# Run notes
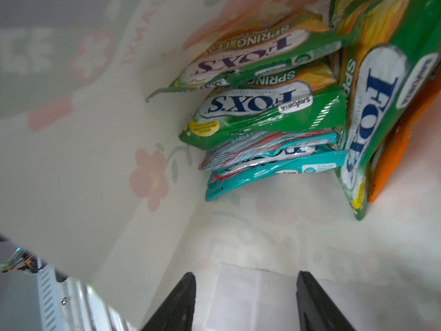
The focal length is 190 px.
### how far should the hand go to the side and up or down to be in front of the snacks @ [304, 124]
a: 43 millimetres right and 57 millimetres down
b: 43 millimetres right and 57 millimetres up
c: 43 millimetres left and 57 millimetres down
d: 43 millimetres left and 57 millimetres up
b

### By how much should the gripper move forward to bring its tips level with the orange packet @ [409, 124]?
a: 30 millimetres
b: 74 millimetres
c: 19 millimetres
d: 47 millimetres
d

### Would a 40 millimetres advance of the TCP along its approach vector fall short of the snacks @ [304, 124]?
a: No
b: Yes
b

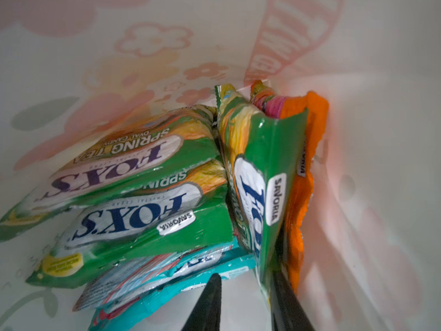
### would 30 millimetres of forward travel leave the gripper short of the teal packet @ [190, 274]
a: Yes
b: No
a

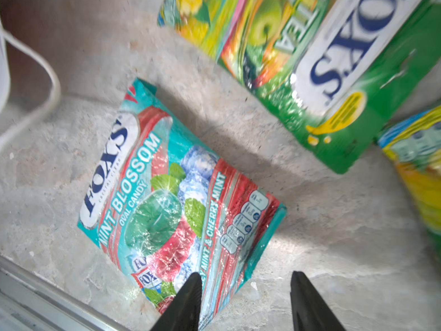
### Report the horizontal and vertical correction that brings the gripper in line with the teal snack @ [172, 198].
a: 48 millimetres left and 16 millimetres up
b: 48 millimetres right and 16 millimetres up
a

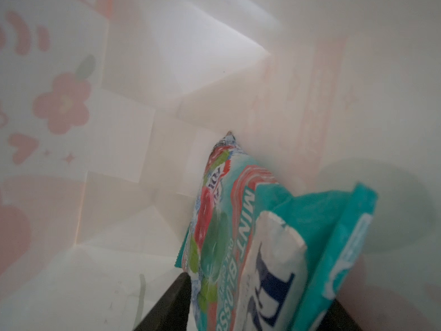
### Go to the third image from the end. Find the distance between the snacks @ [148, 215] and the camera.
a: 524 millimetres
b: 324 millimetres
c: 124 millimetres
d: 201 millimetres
c

